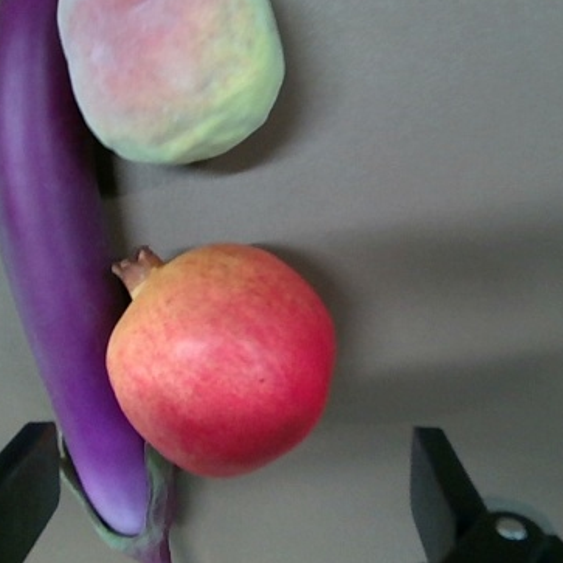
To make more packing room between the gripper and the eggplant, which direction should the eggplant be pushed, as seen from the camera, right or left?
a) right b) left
b) left

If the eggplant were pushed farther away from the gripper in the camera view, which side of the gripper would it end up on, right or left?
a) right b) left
b) left

